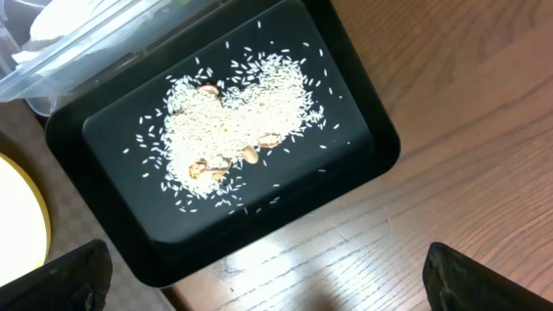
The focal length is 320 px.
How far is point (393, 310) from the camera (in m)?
0.34
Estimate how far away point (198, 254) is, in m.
0.33
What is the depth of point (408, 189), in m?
0.32
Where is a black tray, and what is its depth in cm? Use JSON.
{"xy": [169, 241], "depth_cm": 33.1}
